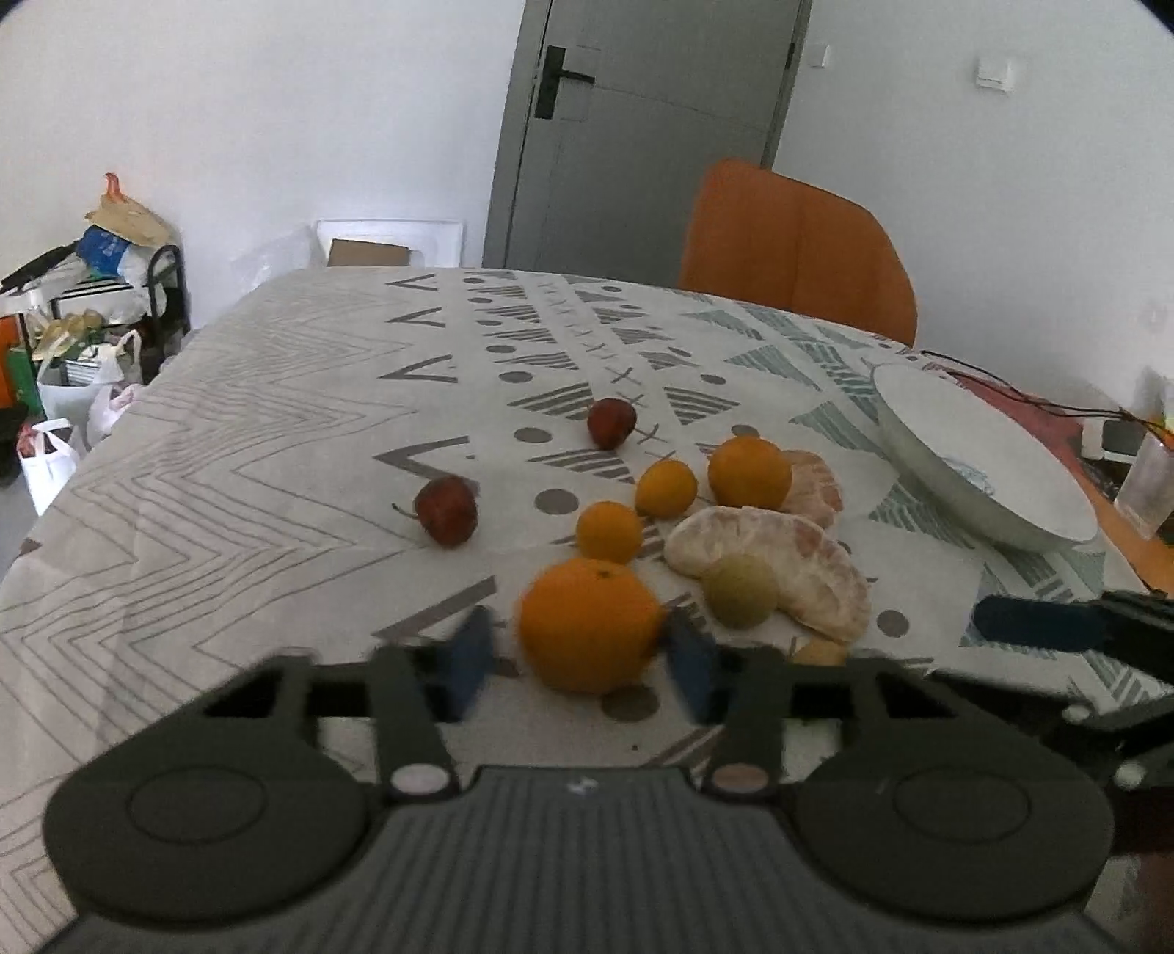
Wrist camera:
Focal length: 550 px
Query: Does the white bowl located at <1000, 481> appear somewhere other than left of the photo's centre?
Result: yes
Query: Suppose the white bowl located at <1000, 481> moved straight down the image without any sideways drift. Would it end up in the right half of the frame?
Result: yes
